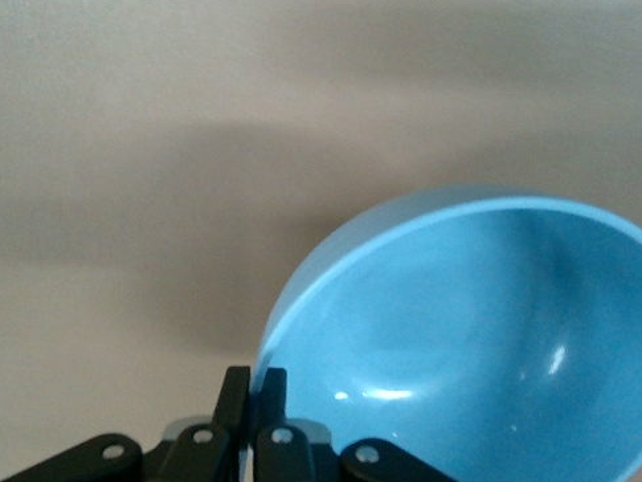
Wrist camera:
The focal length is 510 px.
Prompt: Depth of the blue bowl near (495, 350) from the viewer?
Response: Approx. 8.2 inches

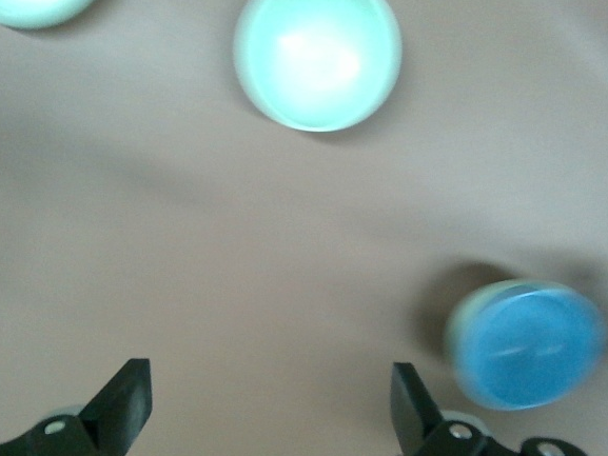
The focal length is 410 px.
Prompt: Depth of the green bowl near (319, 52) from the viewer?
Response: Approx. 15.9 inches

